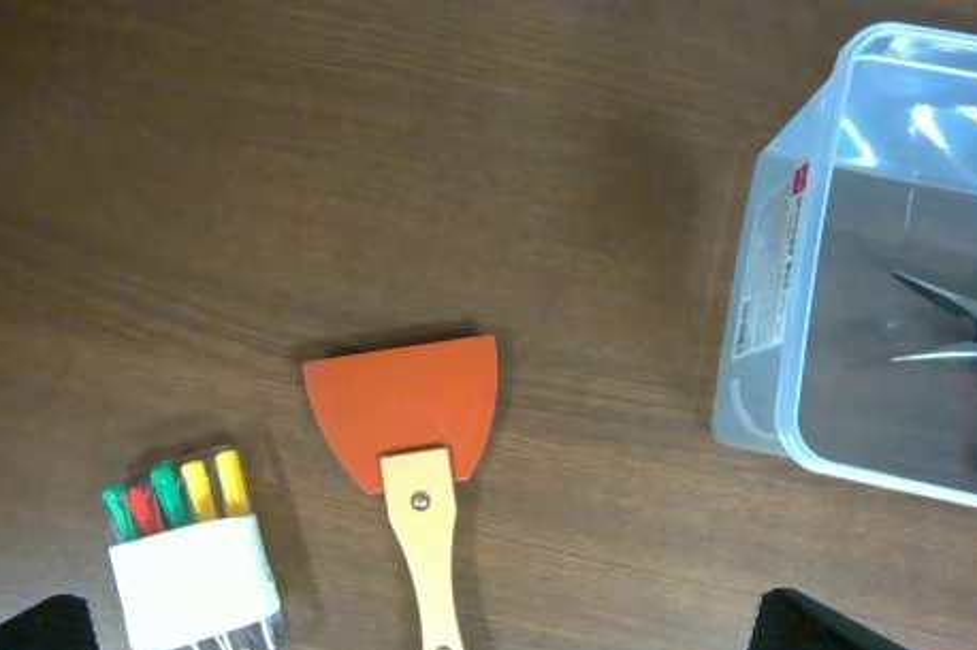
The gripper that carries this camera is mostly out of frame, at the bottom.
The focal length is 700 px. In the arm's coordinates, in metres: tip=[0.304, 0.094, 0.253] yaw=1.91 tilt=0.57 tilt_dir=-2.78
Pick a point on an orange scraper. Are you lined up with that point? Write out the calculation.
Orange scraper: at (406, 401)
Going straight down, the gripper lands at: (431, 508)
Gap right in the picture ≈ -0.013 m
Gap up in the picture ≈ 0.053 m
Picture right, in the arm's axes = (cos(yaw), sin(yaw)) = (cos(1.91), sin(1.91)) = (-0.333, 0.943)
Picture up, in the arm's axes = (-sin(yaw), cos(yaw)) = (-0.943, -0.333)
Move = gap right · picture right + gap up · picture up = -0.013 · (-0.333, 0.943) + 0.053 · (-0.943, -0.333) = (-0.046, -0.030) m
Target = tip + move = (0.304, 0.094) + (-0.046, -0.030) = (0.258, 0.064) m
Distance to move = √((-0.046)² + (-0.030)²) = 0.055 m
Lined up (within 0.02 m)? 0.055 ≥ 0.02, so no
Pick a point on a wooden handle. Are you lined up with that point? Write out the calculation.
Wooden handle: at (419, 486)
Going straight down, the gripper lands at: (431, 508)
Gap right in the picture ≈ -0.007 m
Gap up in the picture ≈ 0.011 m
Picture right, in the arm's axes = (cos(yaw), sin(yaw)) = (cos(1.91), sin(1.91)) = (-0.333, 0.943)
Picture up, in the arm's axes = (-sin(yaw), cos(yaw)) = (-0.943, -0.333)
Move = gap right · picture right + gap up · picture up = -0.007 · (-0.333, 0.943) + 0.011 · (-0.943, -0.333) = (-0.008, -0.010) m
Target = tip + move = (0.304, 0.094) + (-0.008, -0.010) = (0.296, 0.084) m
Distance to move = √((-0.008)² + (-0.010)²) = 0.013 m
Lined up (within 0.02 m)? 0.013 < 0.02, so yes
